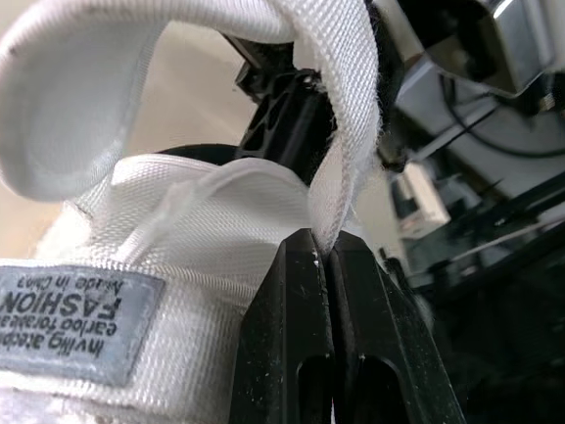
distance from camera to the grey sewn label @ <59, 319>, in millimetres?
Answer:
Roughly 62 millimetres.
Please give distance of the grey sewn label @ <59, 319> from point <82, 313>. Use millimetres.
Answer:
Roughly 4 millimetres.
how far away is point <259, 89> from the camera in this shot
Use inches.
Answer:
Maybe 6.2 inches.
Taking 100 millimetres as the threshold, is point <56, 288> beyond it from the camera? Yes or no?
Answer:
no
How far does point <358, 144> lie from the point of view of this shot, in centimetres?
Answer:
Looks like 7.1 centimetres.
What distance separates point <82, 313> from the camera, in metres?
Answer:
Around 0.063 metres.
